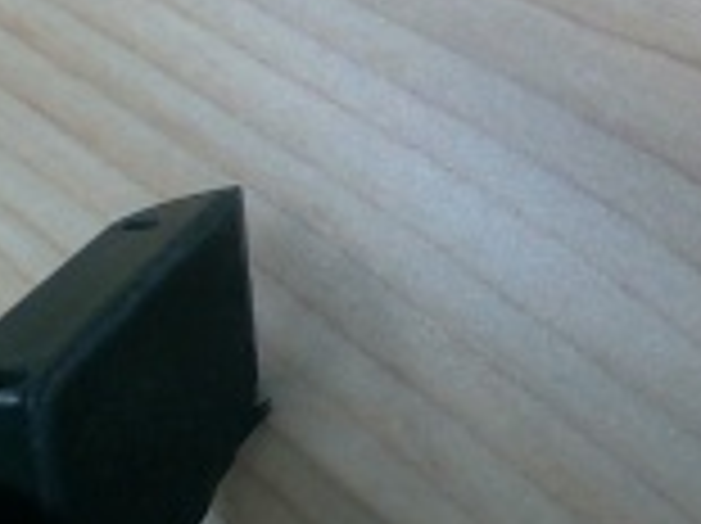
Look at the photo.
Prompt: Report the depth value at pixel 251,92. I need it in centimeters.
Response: 12.1 cm.

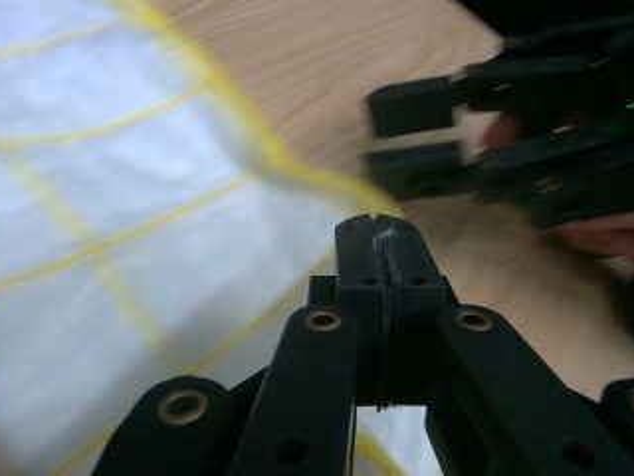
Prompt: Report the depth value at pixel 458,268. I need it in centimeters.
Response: 20.0 cm.

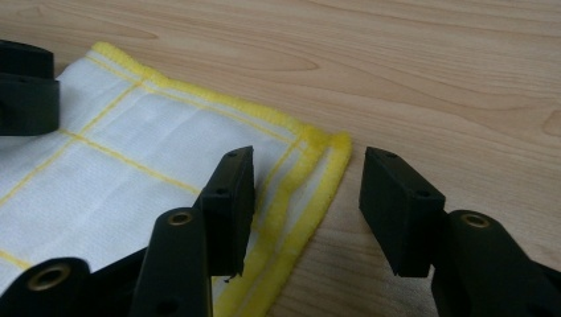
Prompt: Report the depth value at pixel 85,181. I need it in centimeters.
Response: 10.4 cm.

